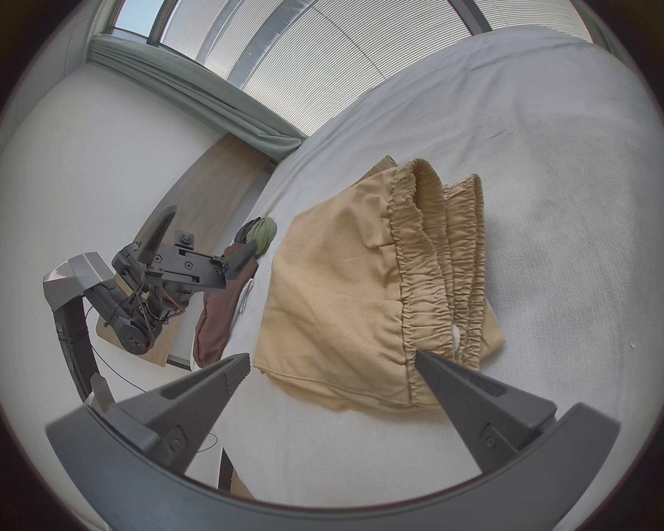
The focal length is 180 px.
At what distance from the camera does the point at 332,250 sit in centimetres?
18.6

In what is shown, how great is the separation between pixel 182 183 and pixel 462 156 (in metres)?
1.234

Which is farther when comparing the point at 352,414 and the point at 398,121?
the point at 398,121

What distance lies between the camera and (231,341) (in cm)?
35.7

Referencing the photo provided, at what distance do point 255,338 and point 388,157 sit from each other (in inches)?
13.40

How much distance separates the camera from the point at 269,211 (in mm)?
608

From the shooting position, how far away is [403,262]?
4.72 inches

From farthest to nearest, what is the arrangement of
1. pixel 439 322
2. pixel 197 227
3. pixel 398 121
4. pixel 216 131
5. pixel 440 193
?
pixel 216 131
pixel 197 227
pixel 398 121
pixel 440 193
pixel 439 322

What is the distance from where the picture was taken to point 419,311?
0.098 metres

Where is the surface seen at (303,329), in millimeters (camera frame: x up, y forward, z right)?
(-54, 148, -24)

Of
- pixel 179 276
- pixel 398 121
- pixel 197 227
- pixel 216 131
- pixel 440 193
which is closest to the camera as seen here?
pixel 440 193

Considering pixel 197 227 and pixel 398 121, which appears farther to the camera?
pixel 197 227

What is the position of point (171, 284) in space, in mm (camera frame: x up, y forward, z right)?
(-21, 158, -179)

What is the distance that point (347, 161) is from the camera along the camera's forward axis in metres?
0.344

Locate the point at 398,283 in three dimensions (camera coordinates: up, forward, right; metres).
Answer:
(-0.012, 0.119, 0.046)

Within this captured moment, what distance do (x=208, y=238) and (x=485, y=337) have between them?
110.7 cm

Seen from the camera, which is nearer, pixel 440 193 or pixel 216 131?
pixel 440 193

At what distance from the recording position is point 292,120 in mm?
993

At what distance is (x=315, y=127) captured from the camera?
1.036 meters

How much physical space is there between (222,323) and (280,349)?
317 mm

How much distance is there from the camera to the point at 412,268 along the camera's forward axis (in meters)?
0.113

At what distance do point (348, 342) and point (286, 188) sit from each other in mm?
607

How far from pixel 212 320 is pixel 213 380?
1.525 ft
